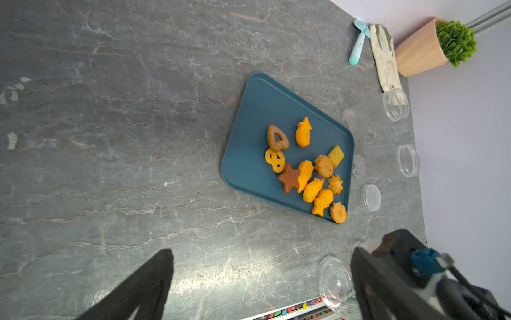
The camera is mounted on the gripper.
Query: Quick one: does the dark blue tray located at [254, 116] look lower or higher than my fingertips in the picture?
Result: Higher
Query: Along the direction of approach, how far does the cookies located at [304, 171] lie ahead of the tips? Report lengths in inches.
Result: 9.5 inches
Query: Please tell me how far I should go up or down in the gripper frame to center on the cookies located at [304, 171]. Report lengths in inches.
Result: Down 3.7 inches
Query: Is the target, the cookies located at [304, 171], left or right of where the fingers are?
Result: Right
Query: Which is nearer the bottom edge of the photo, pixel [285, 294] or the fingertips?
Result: Pixel [285, 294]
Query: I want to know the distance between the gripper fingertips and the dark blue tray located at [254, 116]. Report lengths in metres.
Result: 0.271 metres
